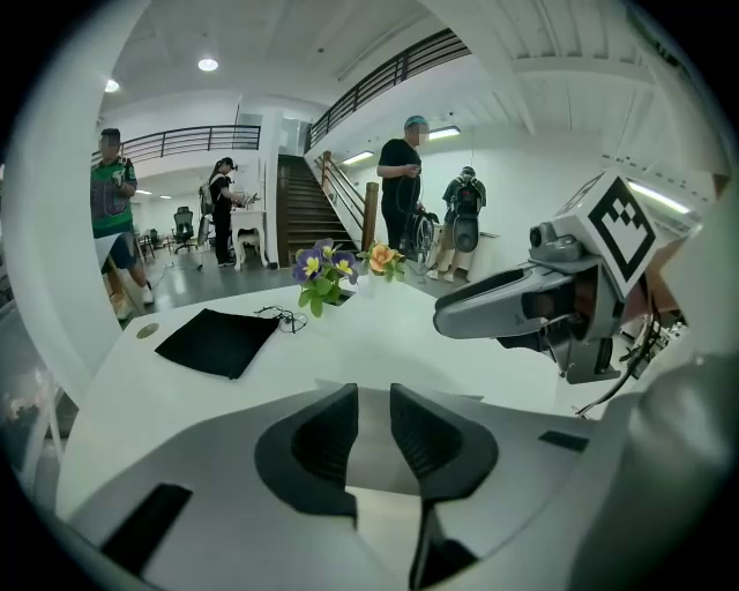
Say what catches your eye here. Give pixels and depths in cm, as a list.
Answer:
- case (377, 453): 13.9 cm
- staircase (304, 215): 289.1 cm

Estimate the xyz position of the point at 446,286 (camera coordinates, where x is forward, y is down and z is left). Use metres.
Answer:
(2.173, -0.149, -0.970)

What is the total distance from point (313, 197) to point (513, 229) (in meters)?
3.683

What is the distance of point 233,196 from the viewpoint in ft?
6.013

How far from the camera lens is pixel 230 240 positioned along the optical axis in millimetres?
2123

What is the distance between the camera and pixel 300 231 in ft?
8.668

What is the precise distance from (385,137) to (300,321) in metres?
4.225

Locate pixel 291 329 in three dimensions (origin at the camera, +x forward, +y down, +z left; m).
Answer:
(0.302, 0.058, 0.148)

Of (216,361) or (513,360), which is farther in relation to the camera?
(513,360)

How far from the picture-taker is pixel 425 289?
2.020m

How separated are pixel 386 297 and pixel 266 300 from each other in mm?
303

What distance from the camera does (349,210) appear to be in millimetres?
3168

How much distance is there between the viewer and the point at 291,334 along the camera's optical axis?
0.292 m

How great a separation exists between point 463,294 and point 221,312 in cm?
45.5

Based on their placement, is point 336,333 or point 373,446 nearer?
point 373,446

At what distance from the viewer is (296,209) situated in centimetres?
286.5

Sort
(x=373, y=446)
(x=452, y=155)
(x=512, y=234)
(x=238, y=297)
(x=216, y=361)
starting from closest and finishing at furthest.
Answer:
(x=373, y=446)
(x=216, y=361)
(x=238, y=297)
(x=512, y=234)
(x=452, y=155)

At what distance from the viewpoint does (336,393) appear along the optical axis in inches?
3.42
